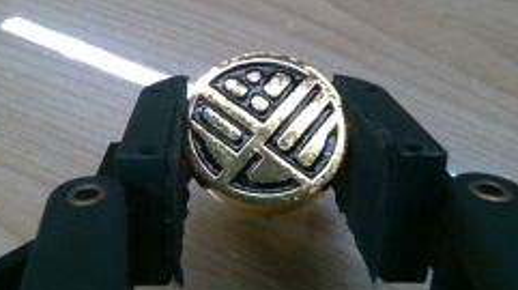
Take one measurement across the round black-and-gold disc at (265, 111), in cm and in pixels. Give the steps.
True size: about 3.0 cm
Edges: (265, 54), (265, 211)
Size in the image = 211 - 54 = 157 px
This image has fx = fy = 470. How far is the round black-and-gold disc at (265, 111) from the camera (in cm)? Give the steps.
Depth = focal length * true size / size in the image = 470 * 3.0 / 157 = 9.0 cm
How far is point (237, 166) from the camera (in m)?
0.08
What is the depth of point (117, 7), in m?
0.16
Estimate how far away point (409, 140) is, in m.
0.07
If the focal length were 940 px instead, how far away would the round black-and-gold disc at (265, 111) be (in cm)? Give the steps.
Depth = focal length * true size / size in the image = 940 * 3.0 / 157 = 18.0 cm
